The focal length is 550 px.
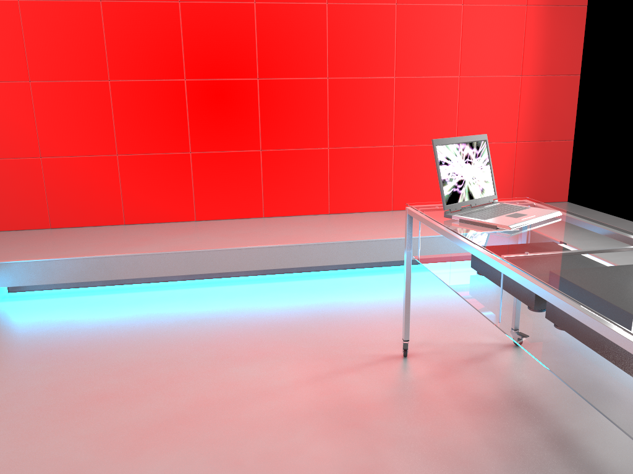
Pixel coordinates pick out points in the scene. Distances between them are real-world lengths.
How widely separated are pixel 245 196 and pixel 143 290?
108cm

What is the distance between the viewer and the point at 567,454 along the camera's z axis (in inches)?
69.6

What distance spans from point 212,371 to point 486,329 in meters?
1.34

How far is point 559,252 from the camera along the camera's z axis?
1569 mm

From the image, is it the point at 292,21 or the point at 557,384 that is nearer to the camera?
the point at 557,384

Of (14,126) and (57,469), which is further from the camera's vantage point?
(14,126)

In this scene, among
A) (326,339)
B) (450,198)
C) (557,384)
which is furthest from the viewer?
(326,339)

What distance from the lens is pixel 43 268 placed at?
10.3ft

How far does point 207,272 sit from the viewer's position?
3.31 meters

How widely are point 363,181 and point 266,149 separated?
78 cm

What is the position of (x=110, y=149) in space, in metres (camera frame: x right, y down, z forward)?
(-1.43, -0.61, 3.80)

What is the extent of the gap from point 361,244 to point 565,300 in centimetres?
221

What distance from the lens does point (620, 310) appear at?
1.15m

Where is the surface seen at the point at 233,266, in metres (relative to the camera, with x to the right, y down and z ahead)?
(-0.50, 0.18, 3.33)

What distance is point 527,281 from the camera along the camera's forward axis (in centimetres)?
139

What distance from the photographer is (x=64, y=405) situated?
6.89 feet

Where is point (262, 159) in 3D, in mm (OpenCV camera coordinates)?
(-394, -565, 3992)

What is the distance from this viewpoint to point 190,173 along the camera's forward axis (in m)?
3.93

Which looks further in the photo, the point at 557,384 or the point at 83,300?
the point at 83,300

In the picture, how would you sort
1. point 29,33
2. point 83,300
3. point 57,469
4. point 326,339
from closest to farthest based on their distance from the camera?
point 57,469 < point 326,339 < point 83,300 < point 29,33

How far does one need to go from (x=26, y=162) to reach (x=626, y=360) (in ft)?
12.2

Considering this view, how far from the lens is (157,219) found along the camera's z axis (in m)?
3.97

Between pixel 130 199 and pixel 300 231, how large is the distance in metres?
1.26
